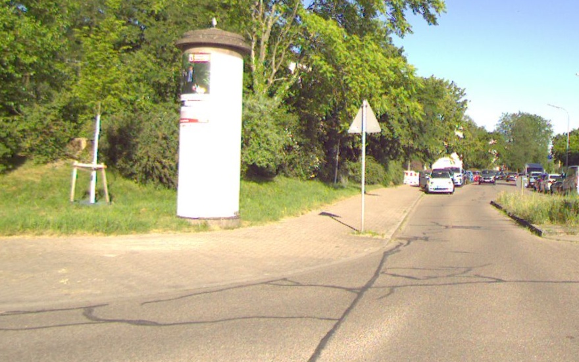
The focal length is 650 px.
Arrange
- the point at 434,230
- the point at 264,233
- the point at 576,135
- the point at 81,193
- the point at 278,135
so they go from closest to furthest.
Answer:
the point at 264,233 → the point at 434,230 → the point at 81,193 → the point at 278,135 → the point at 576,135

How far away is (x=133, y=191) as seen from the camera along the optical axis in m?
18.6

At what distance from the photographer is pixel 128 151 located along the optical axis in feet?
69.1

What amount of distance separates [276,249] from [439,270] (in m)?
3.17

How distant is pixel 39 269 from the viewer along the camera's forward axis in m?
9.01

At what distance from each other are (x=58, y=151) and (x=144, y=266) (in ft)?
43.8

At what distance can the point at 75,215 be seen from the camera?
13188 mm

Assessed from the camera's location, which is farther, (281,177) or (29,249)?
(281,177)

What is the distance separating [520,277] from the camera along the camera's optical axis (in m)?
8.59

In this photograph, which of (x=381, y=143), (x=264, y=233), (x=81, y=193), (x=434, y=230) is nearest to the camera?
(x=264, y=233)

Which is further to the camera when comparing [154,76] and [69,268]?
[154,76]

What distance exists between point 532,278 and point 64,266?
6.37 m

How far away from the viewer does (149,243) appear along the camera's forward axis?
11.2m

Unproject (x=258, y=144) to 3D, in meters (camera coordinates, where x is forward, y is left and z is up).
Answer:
(24.35, 1.09, 1.31)

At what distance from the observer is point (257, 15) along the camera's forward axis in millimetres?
28125

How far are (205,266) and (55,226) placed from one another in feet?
14.6

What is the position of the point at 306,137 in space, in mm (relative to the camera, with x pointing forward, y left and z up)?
(31936, -923, 2039)

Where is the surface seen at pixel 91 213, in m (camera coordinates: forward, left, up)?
(13.25, 3.84, -0.61)

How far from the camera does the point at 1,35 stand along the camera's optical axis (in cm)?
1865

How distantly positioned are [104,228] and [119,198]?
360 cm

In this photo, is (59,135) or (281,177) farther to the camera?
(281,177)

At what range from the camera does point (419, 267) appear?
941 centimetres

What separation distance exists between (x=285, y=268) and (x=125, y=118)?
14062mm
